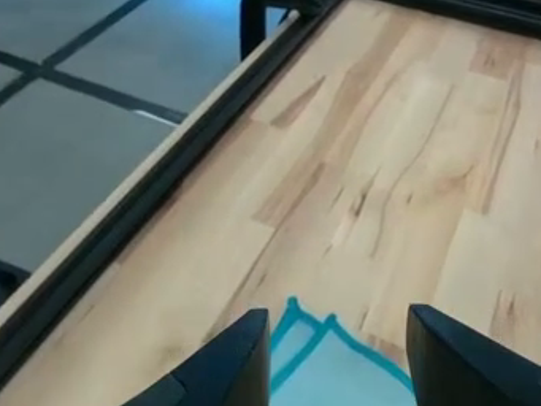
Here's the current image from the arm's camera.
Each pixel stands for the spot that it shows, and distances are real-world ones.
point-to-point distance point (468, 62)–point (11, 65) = 2.01 metres.
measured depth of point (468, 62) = 0.59 metres.
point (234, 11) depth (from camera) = 2.43 metres.
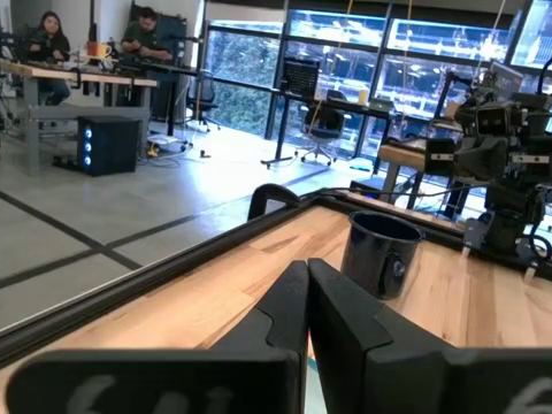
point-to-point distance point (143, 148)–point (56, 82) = 0.95 metres.
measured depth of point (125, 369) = 0.04 metres.
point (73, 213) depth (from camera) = 2.52 metres.
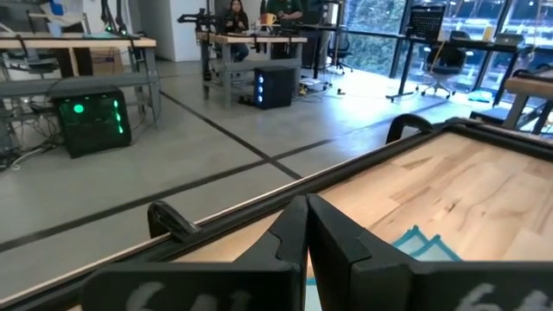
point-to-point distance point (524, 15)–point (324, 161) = 3.53 metres.
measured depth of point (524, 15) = 3.57 metres.
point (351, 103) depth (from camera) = 4.05 metres.
